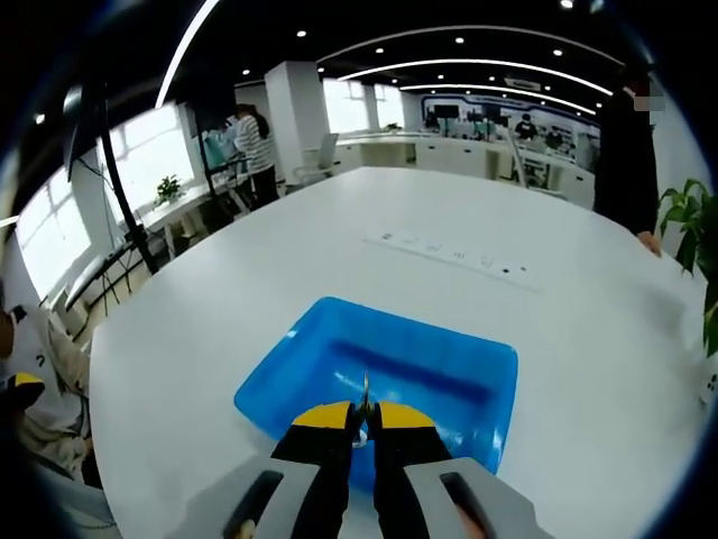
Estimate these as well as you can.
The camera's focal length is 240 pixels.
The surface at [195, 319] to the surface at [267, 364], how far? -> ~21.8 cm
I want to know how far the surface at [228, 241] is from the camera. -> ~49.8 cm
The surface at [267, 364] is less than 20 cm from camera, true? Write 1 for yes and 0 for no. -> 1
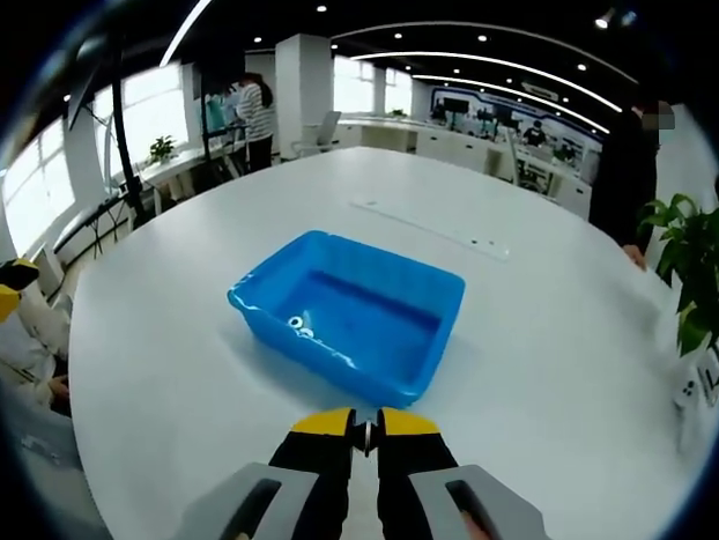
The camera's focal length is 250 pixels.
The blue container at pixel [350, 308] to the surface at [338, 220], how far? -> ~20.0 cm
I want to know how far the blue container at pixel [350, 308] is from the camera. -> ~23.5 cm
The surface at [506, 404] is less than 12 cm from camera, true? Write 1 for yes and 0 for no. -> 0
